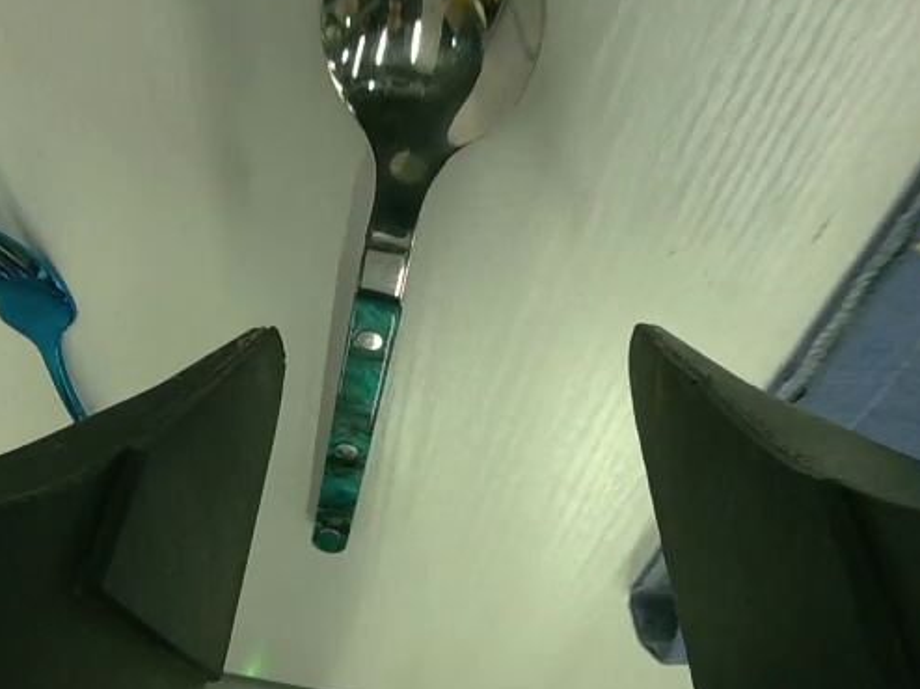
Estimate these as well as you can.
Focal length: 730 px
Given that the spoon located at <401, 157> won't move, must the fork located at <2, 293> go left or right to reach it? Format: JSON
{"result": "right"}
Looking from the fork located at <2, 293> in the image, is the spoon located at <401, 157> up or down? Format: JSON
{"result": "up"}
